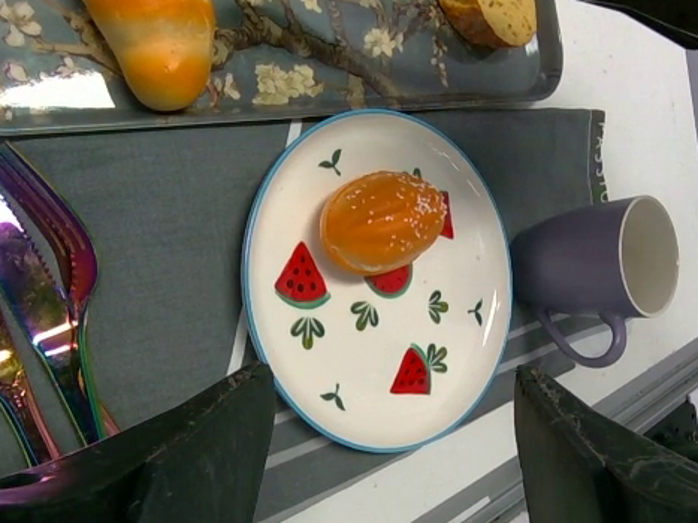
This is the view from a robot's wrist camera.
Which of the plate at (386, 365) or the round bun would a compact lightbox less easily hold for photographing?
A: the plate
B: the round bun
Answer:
A: the plate
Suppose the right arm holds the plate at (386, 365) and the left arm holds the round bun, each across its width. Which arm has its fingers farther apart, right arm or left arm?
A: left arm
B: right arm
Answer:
B: right arm
